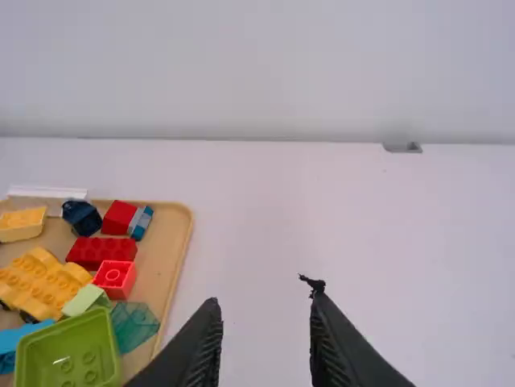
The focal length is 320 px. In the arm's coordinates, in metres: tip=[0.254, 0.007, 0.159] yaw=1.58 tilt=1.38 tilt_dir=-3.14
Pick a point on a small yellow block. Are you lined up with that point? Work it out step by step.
Small yellow block: pixel (18, 225)
Where the gripper would land if lowered vertically: below the image
Offset right in the image: about -0.282 m
Offset up in the image: about 0.213 m
Image right, in the arm's axes = (cos(yaw), sin(yaw)) = (cos(1.58), sin(1.58)) = (-0.009, 1.000)
Image up, in the arm's axes = (-sin(yaw), cos(yaw)) = (-1.000, -0.009)
Move = offset right * image right + offset up * image up = -0.282 * (-0.009, 1.000) + 0.213 * (-1.000, -0.009) = (-0.210, -0.284) m
Target = tip + move = (0.254, 0.007) + (-0.210, -0.284) = (0.044, -0.277) m
Length of the move = sqrt((-0.210)^2 + (-0.284)^2) = 0.353 m
Lined up (within 0.02 m)? 0.353 >= 0.02, so no
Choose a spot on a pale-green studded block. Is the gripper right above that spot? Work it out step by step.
Pale-green studded block: pixel (90, 297)
Where the gripper would land if lowered vertically: below the image
Offset right in the image: about -0.155 m
Offset up in the image: about 0.113 m
Image right, in the arm's axes = (cos(yaw), sin(yaw)) = (cos(1.58), sin(1.58)) = (-0.009, 1.000)
Image up, in the arm's axes = (-sin(yaw), cos(yaw)) = (-1.000, -0.009)
Move = offset right * image right + offset up * image up = -0.155 * (-0.009, 1.000) + 0.113 * (-1.000, -0.009) = (-0.112, -0.156) m
Target = tip + move = (0.254, 0.007) + (-0.112, -0.156) = (0.142, -0.149) m
Length of the move = sqrt((-0.112)^2 + (-0.156)^2) = 0.192 m
Lined up (within 0.02 m)? 0.192 >= 0.02, so no
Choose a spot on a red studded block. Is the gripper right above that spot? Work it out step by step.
Red studded block: pixel (121, 213)
Where the gripper would land if lowered vertically: below the image
Offset right in the image: about -0.169 m
Offset up in the image: about 0.231 m
Image right, in the arm's axes = (cos(yaw), sin(yaw)) = (cos(1.58), sin(1.58)) = (-0.009, 1.000)
Image up, in the arm's axes = (-sin(yaw), cos(yaw)) = (-1.000, -0.009)
Move = offset right * image right + offset up * image up = -0.169 * (-0.009, 1.000) + 0.231 * (-1.000, -0.009) = (-0.229, -0.171) m
Target = tip + move = (0.254, 0.007) + (-0.229, -0.171) = (0.025, -0.164) m
Length of the move = sqrt((-0.229)^2 + (-0.171)^2) = 0.286 m
Lined up (within 0.02 m)? 0.286 >= 0.02, so no
